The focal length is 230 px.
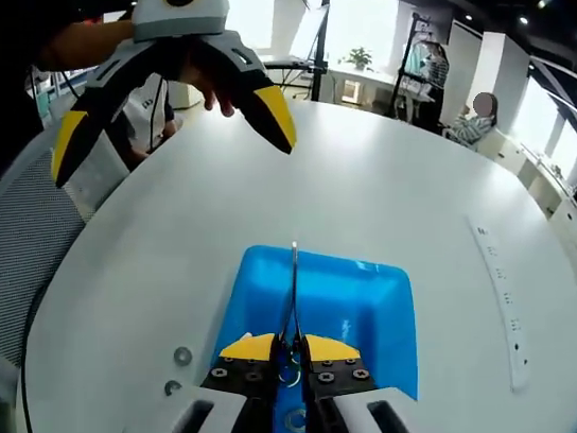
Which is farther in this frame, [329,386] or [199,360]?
[199,360]

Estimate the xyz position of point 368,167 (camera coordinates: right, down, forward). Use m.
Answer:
(0.135, -0.086, 0.360)

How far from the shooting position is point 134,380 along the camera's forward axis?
110mm

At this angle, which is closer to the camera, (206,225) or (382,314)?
(382,314)

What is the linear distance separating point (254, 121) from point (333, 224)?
15.4 centimetres

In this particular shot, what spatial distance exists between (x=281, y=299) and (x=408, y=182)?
0.980 feet

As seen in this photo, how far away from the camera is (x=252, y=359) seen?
76 mm

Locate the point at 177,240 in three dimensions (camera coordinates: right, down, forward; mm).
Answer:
(-119, 24, 219)

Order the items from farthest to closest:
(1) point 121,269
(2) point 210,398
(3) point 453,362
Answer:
(1) point 121,269 > (3) point 453,362 > (2) point 210,398

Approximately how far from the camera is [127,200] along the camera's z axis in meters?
0.26

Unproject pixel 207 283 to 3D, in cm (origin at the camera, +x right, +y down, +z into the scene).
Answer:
(-7.3, 5.9, 18.6)

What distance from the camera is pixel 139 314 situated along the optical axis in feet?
0.50

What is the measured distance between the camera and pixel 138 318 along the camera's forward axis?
0.15m

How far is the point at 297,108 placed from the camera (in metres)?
0.56

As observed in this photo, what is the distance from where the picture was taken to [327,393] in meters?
0.06

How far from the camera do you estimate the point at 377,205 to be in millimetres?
287

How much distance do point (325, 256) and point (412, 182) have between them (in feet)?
0.93

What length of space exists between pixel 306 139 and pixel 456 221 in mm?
306

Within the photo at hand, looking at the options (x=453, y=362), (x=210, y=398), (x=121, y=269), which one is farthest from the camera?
(x=121, y=269)

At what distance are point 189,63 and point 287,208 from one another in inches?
7.66

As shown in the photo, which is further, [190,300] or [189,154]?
[189,154]

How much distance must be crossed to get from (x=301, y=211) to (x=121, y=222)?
23.2cm

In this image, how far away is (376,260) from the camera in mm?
220
